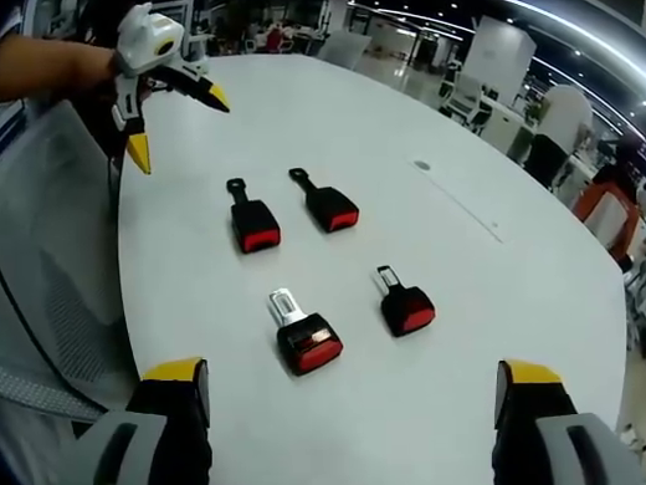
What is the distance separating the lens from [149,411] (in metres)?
0.06

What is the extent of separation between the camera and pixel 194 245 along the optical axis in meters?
0.32

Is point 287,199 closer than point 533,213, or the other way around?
point 287,199

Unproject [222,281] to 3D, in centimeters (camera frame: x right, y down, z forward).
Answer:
(-11.8, 4.5, 29.1)

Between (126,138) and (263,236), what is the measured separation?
23.5 centimetres

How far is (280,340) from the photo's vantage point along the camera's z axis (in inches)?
9.37

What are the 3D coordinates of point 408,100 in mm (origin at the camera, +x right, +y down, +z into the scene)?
(417, -727, 1148)

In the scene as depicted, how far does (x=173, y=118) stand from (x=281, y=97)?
381mm

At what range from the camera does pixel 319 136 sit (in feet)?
2.05

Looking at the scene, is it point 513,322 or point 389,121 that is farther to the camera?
point 389,121

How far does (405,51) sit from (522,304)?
6149 millimetres

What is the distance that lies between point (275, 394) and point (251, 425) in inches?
1.53

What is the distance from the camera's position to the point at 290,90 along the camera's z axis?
90.5cm

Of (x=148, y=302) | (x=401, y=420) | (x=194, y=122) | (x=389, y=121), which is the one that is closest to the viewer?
(x=401, y=420)

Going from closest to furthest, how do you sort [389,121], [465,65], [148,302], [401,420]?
[401,420], [148,302], [389,121], [465,65]

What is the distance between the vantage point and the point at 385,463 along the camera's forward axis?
0.17 meters

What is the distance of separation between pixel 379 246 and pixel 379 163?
28.2 centimetres

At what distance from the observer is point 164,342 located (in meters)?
0.22

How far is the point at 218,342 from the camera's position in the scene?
0.24m

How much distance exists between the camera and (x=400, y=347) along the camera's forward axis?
270 millimetres

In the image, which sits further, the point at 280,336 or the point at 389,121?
the point at 389,121

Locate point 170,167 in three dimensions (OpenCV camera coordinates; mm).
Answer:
(-296, -148, 437)

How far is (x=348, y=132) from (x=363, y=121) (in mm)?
137
